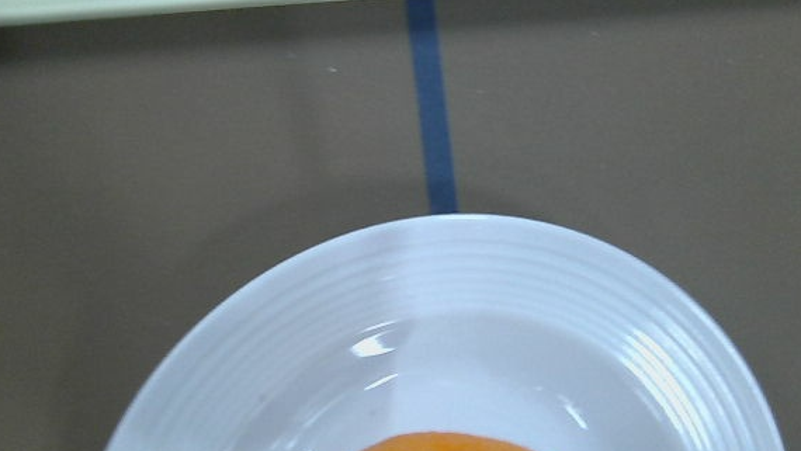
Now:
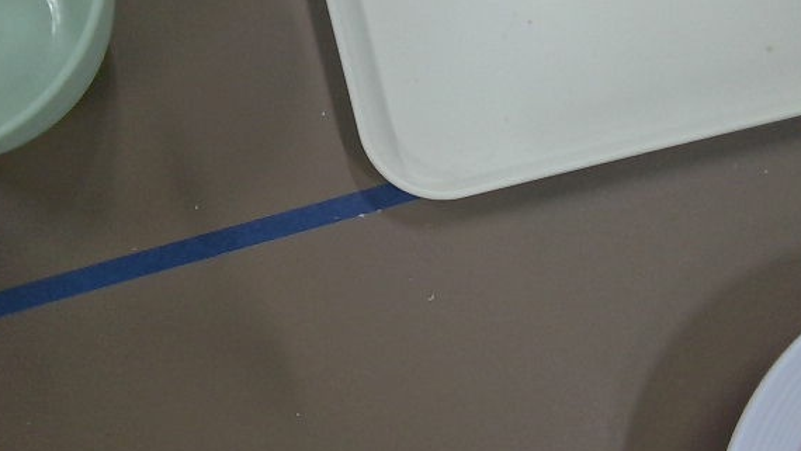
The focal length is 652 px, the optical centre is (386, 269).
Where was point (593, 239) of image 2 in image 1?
[64, 122]
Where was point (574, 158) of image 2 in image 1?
[35, 4]
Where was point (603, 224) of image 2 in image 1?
[81, 103]
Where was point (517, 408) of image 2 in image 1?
out of view
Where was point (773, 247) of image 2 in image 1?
[312, 168]
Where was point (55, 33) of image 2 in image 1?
out of view
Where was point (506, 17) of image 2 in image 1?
out of view
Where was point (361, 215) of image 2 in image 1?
out of view
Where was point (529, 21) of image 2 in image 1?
out of view
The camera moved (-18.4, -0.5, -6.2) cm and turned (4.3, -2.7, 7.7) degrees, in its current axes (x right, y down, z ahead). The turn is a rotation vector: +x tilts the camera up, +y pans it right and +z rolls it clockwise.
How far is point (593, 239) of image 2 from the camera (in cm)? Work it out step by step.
In image 1: (64, 122)
Lens distortion: small
With the camera's turn undone = (64, 122) rotated by (-4.3, 2.7, -7.7) degrees = (92, 216)
Shift in x = 92 - 593 = -501 px
Pixels from centre = 92 - 386 = -294 px
Depth = (focal length * move right - pixels from centre * move ahead) / shift = (652 * (-18.4) - (-294) * (-6.2)) / (-501) = (-11996.8 - 1822.8) / (-501) = -13819.6 / (-501) = 27.6 cm
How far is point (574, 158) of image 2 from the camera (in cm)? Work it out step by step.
In image 1: (35, 4)
Lens distortion: small
With the camera's turn undone = (35, 4) rotated by (-4.3, 2.7, -7.7) degrees = (54, 109)
Shift in x = 54 - 574 = -520 px
Pixels from centre = 54 - 386 = -332 px
Depth = (focal length * move right - pixels from centre * move ahead) / shift = (652 * (-18.4) - (-332) * (-6.2)) / (-520) = (-11996.8 - 2058.4) / (-520) = -14055.2 / (-520) = 27.0 cm
